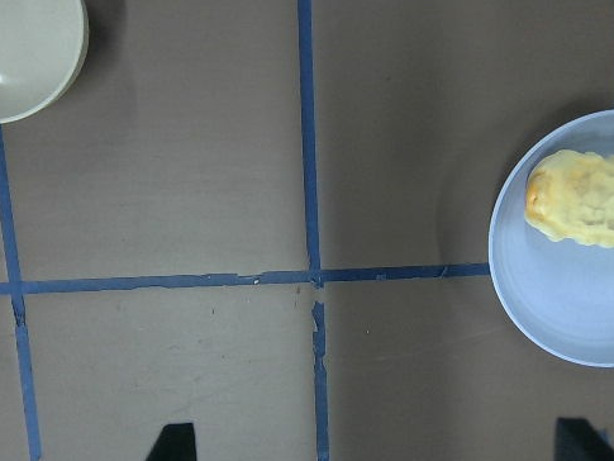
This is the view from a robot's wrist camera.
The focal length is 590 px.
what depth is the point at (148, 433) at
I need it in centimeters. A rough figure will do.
50 centimeters
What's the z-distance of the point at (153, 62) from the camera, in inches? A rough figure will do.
18 inches
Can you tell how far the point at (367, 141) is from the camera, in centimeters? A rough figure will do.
45 centimeters
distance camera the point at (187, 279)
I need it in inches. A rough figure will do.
19 inches
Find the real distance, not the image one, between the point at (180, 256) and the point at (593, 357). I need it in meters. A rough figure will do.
0.34 meters
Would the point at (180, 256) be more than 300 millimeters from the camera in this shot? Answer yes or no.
yes
